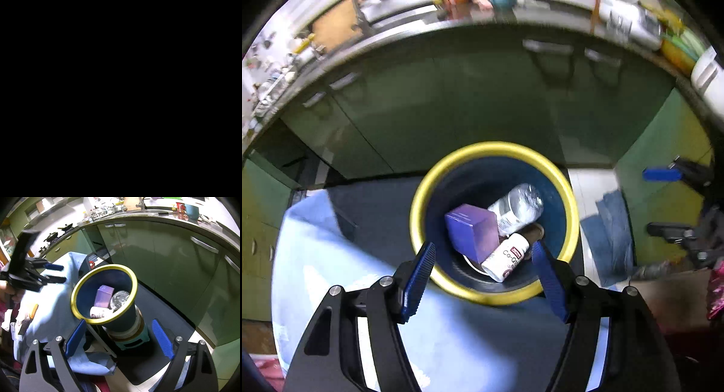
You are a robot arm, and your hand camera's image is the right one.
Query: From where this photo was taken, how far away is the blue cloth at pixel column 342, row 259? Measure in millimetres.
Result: Maybe 179 millimetres.
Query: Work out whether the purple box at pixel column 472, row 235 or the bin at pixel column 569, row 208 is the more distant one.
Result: Probably the purple box.
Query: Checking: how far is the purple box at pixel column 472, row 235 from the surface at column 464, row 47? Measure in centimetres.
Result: approx 45.2 centimetres
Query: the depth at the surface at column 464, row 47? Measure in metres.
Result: Roughly 0.359 metres.
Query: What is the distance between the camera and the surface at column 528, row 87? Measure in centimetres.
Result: It's roughly 48.6 centimetres from the lens.
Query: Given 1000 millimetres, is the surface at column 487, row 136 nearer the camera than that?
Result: Yes.
